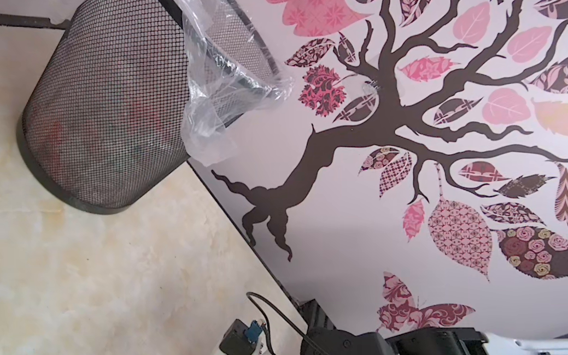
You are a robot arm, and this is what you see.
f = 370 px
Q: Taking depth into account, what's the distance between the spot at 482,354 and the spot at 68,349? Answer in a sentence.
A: The spot at 68,349 lies at a distance from the spot at 482,354 of about 402 mm.
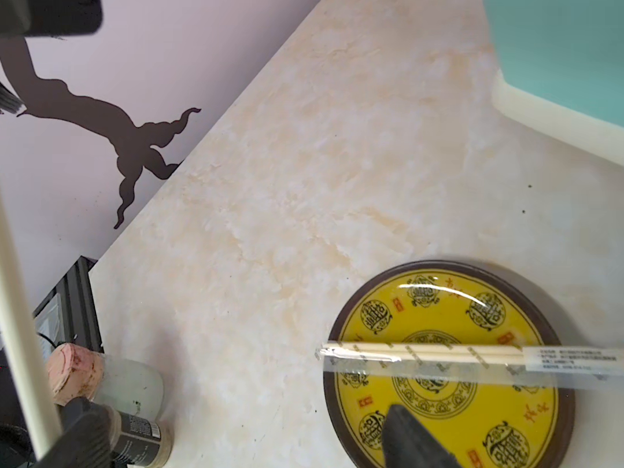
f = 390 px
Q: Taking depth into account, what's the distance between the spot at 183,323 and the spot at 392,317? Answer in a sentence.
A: The spot at 392,317 lies at a distance from the spot at 183,323 of about 241 mm.
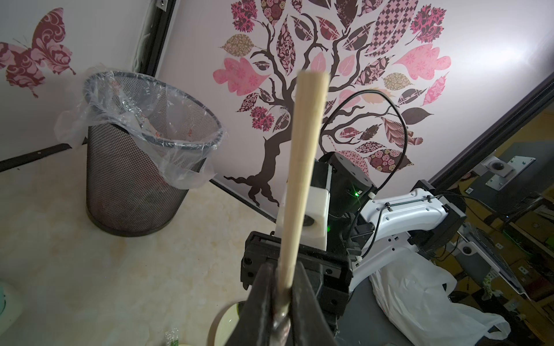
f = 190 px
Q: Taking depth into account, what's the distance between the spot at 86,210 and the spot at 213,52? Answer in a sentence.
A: The spot at 213,52 lies at a distance from the spot at 86,210 of about 524 mm.
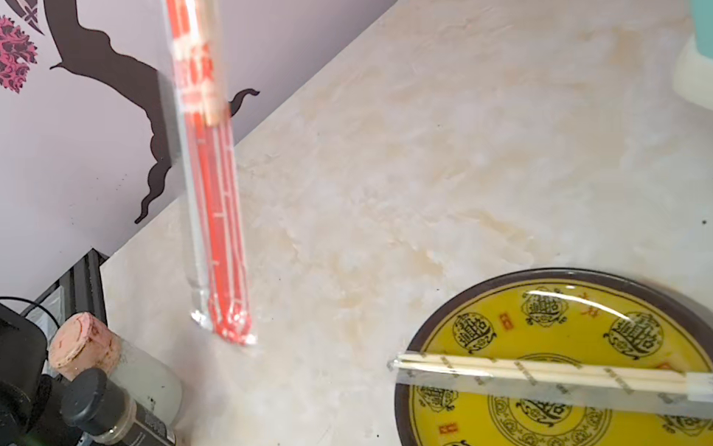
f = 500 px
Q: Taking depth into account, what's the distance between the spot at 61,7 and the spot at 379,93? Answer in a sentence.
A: The spot at 379,93 lies at a distance from the spot at 61,7 of about 389 mm.
